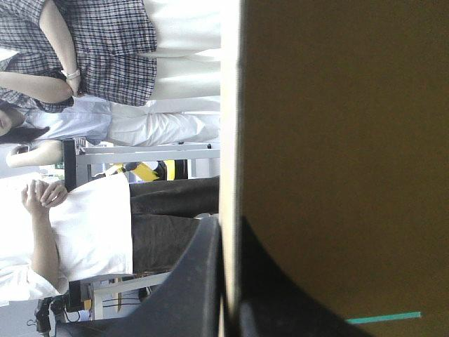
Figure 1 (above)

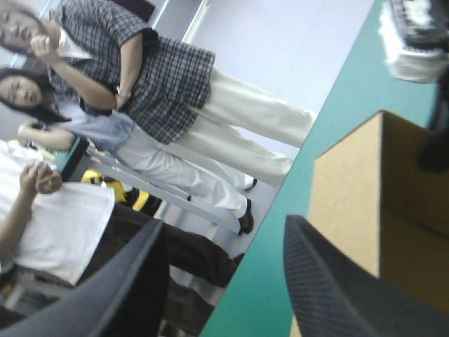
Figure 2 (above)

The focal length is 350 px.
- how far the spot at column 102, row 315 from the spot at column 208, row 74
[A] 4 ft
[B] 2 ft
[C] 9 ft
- [A] 4 ft
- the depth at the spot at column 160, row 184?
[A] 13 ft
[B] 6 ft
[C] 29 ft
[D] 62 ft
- [B] 6 ft
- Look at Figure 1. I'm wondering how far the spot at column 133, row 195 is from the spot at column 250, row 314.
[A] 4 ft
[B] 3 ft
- [A] 4 ft
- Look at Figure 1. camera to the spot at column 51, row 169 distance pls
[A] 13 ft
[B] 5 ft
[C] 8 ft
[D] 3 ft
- [B] 5 ft
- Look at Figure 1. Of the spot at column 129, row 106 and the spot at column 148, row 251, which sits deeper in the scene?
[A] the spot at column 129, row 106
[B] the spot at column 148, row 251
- [A] the spot at column 129, row 106
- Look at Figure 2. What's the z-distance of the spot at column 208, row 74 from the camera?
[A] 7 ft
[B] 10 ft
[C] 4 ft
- [C] 4 ft
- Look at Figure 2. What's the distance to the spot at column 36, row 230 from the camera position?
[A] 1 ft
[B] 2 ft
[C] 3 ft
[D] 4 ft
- [D] 4 ft
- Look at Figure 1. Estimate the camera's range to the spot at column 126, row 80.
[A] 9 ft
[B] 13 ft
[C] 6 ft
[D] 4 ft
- [D] 4 ft
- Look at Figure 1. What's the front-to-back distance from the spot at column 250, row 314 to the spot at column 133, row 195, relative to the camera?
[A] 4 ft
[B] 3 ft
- [A] 4 ft
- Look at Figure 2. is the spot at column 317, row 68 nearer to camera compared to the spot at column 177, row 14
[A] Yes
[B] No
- [A] Yes
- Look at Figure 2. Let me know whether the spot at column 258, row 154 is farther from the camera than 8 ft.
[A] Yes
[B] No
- [B] No
